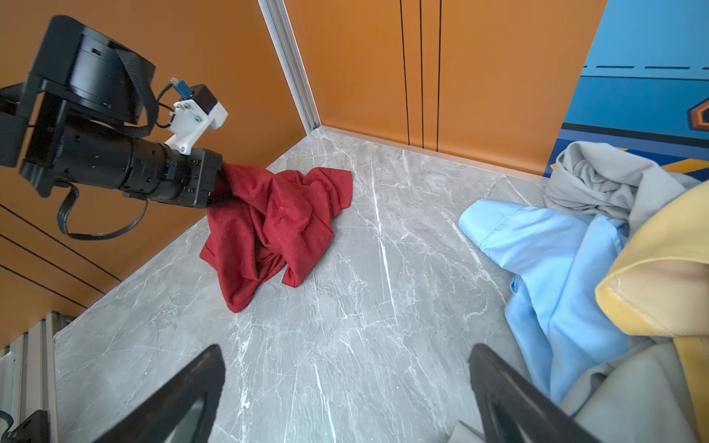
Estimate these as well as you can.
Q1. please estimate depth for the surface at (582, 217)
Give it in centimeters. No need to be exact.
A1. 31 cm

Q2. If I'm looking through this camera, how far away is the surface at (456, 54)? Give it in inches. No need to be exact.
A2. 17 in

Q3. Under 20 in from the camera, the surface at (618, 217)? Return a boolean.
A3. true

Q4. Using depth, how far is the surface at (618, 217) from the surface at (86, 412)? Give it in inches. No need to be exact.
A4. 28 in

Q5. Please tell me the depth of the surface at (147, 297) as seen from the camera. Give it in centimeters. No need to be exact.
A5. 46 cm

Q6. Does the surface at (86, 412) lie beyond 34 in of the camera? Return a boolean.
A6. false

